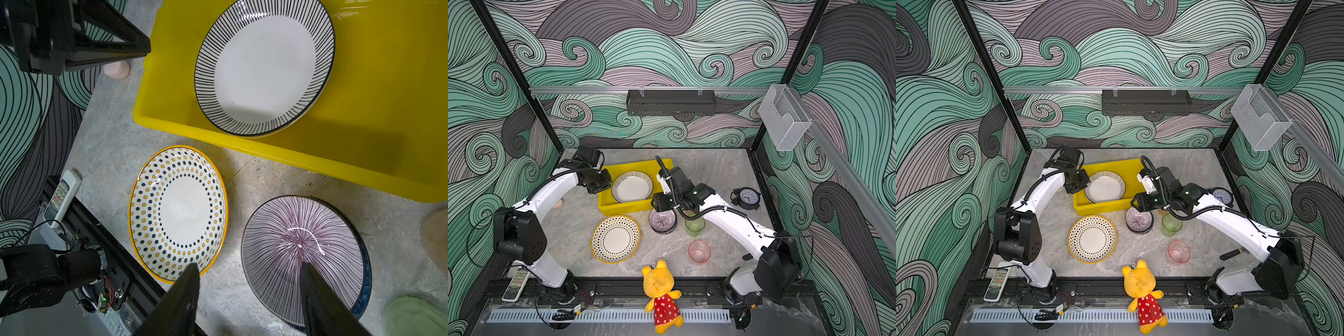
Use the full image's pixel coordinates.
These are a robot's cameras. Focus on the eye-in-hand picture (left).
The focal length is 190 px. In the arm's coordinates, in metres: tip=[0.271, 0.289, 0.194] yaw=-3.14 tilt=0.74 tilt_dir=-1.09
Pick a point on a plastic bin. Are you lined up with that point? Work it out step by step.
Plastic bin: pixel (291, 161)
Spot straight below the gripper: (292, 231)
Offset right in the picture ≈ 0.011 m
Offset up in the picture ≈ 0.067 m
Picture right, in the arm's axes = (cos(yaw), sin(yaw)) = (cos(-3.14), sin(-3.14)) = (-1.000, -0.002)
Picture up, in the arm's axes = (-sin(yaw), cos(yaw)) = (0.002, -1.000)
Move = offset right · picture right + offset up · picture up = 0.011 · (-1.000, -0.002) + 0.067 · (0.002, -1.000) = (-0.011, -0.067) m
New position = tip + move = (0.271, 0.289) + (-0.011, -0.067) = (0.260, 0.222) m
Distance to move = √((-0.011)² + (-0.067)²) = 0.068 m
Lined up (within 0.02 m)? 0.068 ≥ 0.02, so no
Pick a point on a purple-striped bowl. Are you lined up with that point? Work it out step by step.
Purple-striped bowl: pixel (300, 249)
Spot straight below the gripper: (292, 231)
Offset right in the picture ≈ 0.007 m
Offset up in the picture ≈ -0.020 m
Picture right, in the arm's axes = (cos(yaw), sin(yaw)) = (cos(-3.14), sin(-3.14)) = (-1.000, -0.002)
Picture up, in the arm's axes = (-sin(yaw), cos(yaw)) = (0.002, -1.000)
Move = offset right · picture right + offset up · picture up = 0.007 · (-1.000, -0.002) + (-0.020) · (0.002, -1.000) = (-0.007, 0.020) m
New position = tip + move = (0.271, 0.289) + (-0.007, 0.020) = (0.264, 0.309) m
Distance to move = √((-0.007)² + 0.020²) = 0.021 m
Lined up (within 0.02 m)? 0.021 ≥ 0.02, so no
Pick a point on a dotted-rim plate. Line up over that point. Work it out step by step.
Dotted-rim plate: pixel (178, 214)
Spot straight below the gripper: (292, 231)
Offset right in the picture ≈ -0.205 m
Offset up in the picture ≈ 0.009 m
Picture right, in the arm's axes = (cos(yaw), sin(yaw)) = (cos(-3.14), sin(-3.14)) = (-1.000, -0.002)
Picture up, in the arm's axes = (-sin(yaw), cos(yaw)) = (0.002, -1.000)
Move = offset right · picture right + offset up · picture up = -0.205 · (-1.000, -0.002) + 0.009 · (0.002, -1.000) = (0.205, -0.009) m
New position = tip + move = (0.271, 0.289) + (0.205, -0.009) = (0.476, 0.280) m
Distance to move = √(0.205² + (-0.009)²) = 0.205 m
Lined up already (within 0.02 m)? 0.205 ≥ 0.02, so no
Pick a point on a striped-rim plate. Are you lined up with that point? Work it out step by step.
Striped-rim plate: pixel (264, 63)
Spot straight below the gripper: (292, 231)
Offset right in the picture ≈ -0.037 m
Offset up in the picture ≈ 0.225 m
Picture right, in the arm's axes = (cos(yaw), sin(yaw)) = (cos(-3.14), sin(-3.14)) = (-1.000, -0.002)
Picture up, in the arm's axes = (-sin(yaw), cos(yaw)) = (0.002, -1.000)
Move = offset right · picture right + offset up · picture up = -0.037 · (-1.000, -0.002) + 0.225 · (0.002, -1.000) = (0.037, -0.225) m
New position = tip + move = (0.271, 0.289) + (0.037, -0.225) = (0.308, 0.064) m
Distance to move = √(0.037² + (-0.225)²) = 0.228 m
Lined up (within 0.02 m)? 0.228 ≥ 0.02, so no
